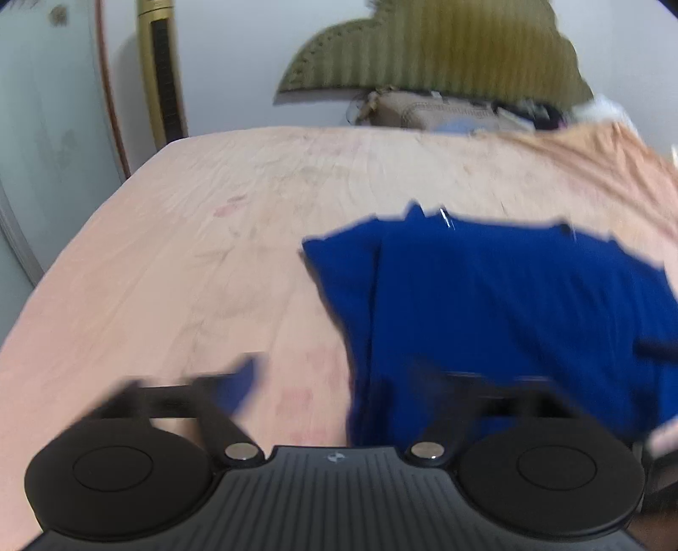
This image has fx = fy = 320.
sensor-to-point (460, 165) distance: 18.4 in
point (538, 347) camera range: 8.0 in
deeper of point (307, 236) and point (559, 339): point (307, 236)
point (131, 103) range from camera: 38.1 in
